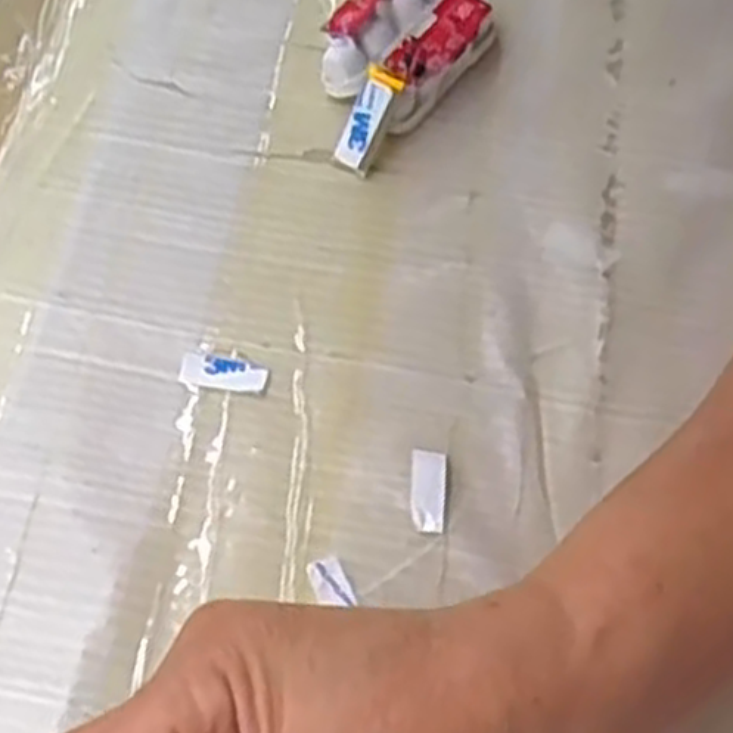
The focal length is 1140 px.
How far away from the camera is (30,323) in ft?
1.211

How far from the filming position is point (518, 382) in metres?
0.358

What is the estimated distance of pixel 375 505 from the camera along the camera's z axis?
13.35 inches

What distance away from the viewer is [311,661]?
0.762ft

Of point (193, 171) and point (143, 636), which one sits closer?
point (143, 636)

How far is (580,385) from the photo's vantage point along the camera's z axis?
0.356 m

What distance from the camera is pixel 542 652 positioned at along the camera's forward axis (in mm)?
238

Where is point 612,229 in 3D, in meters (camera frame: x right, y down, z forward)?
(0.082, -0.045, 0.380)

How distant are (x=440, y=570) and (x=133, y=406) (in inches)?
4.25

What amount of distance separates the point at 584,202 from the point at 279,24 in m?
0.131

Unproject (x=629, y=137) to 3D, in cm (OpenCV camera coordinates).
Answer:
(9.0, -7.8, 39.7)

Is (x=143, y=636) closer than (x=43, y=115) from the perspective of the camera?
Yes

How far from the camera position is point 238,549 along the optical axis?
335 millimetres

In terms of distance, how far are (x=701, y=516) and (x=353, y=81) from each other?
20.6 cm

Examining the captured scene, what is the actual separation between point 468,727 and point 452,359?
0.157 m

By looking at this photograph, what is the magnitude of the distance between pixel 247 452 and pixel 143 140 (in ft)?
0.403

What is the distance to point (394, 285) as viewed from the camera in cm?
37.5

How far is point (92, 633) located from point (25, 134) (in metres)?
0.178

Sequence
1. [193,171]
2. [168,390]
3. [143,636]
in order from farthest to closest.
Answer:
[193,171] → [168,390] → [143,636]

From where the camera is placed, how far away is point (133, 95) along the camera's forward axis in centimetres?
41.0

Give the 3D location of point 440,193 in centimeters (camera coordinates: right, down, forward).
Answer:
(2.5, -5.8, 39.1)

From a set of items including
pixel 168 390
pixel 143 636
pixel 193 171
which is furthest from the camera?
pixel 193 171
